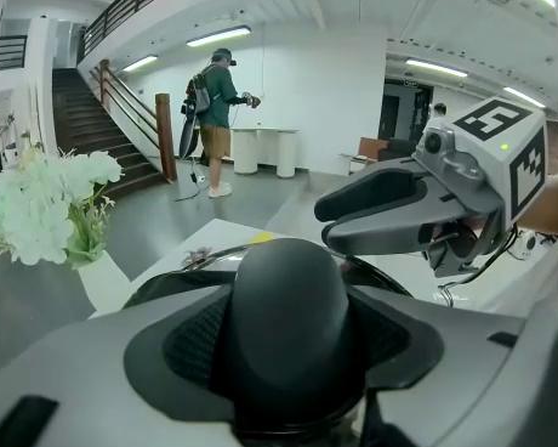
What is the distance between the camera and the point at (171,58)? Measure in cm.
270 cm.

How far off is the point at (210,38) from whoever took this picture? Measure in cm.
190 cm.

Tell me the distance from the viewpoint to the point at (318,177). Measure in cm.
298 cm.

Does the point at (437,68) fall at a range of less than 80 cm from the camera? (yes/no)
No.

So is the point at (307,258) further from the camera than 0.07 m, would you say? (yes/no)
Yes.

